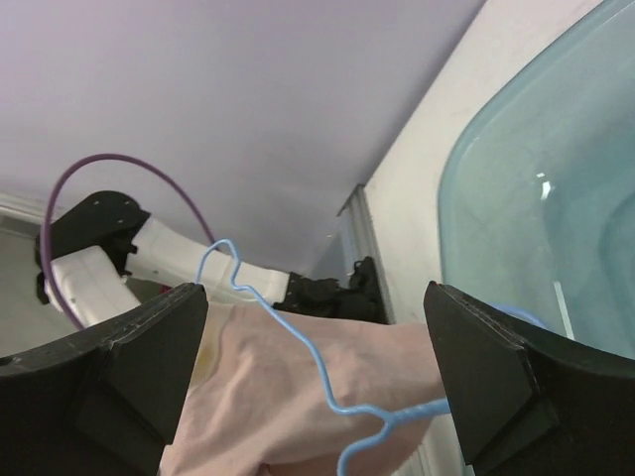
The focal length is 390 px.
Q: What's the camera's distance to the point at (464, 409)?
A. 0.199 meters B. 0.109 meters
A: B.
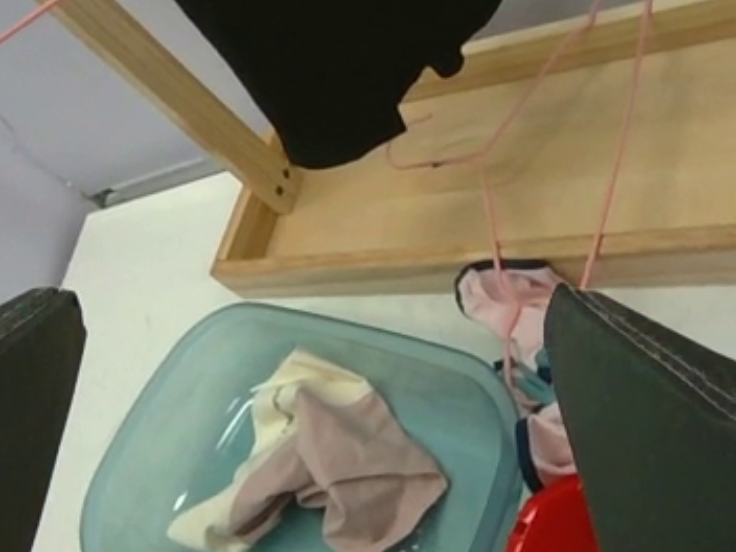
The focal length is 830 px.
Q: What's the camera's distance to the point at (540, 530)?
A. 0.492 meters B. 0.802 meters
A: A.
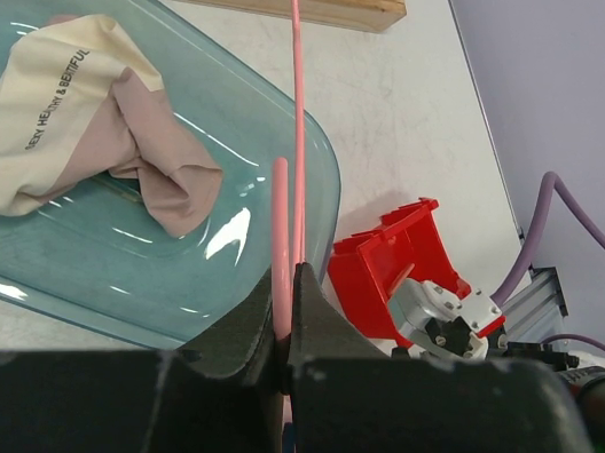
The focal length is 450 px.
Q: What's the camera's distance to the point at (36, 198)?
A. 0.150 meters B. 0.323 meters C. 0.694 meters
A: B.
